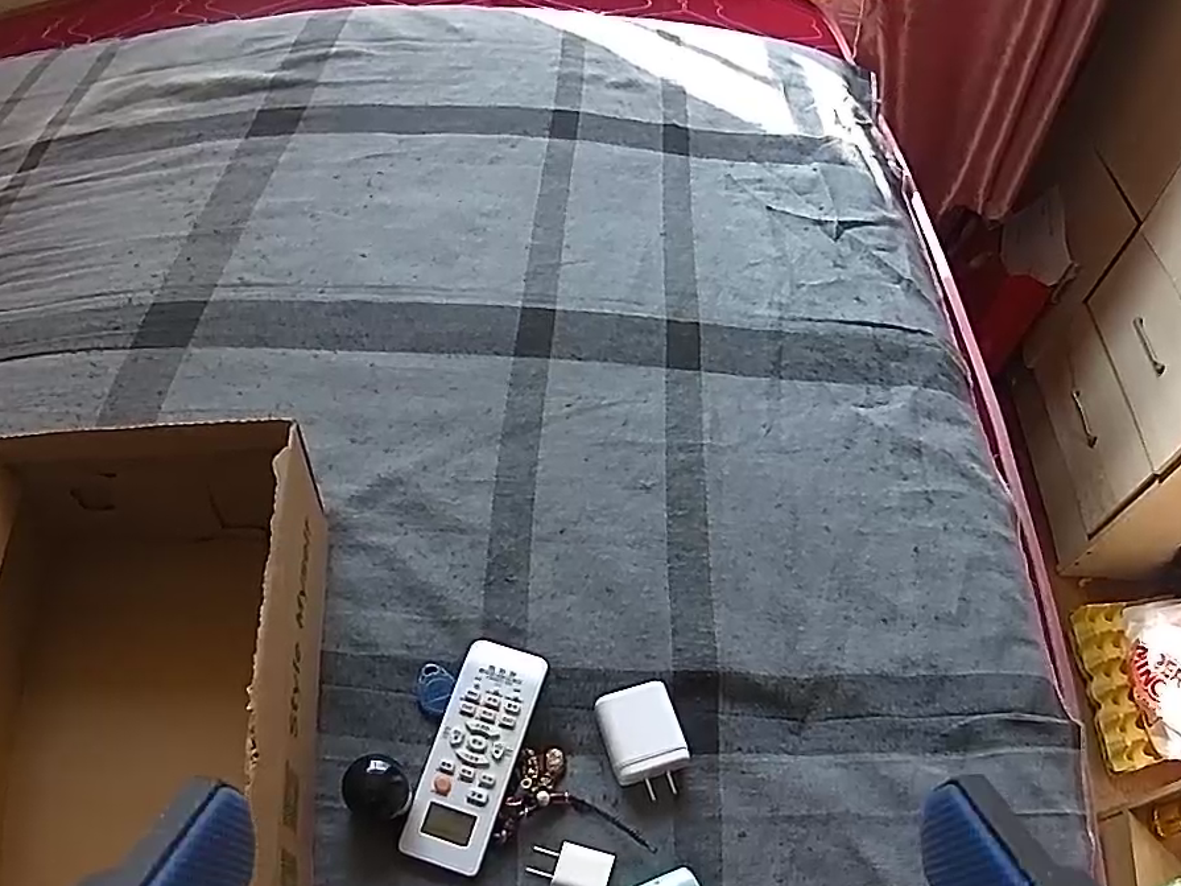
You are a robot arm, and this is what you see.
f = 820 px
[request] As a diptych made by cutting this image in two, which panel shows the dark ball, right or left?
[A] right
[B] left
[reply] B
[request] Sweeping sideways from the photo's centre, which direction gets you to the box @ 129,601 before you hit the edge, right or left?
[A] right
[B] left
[reply] B
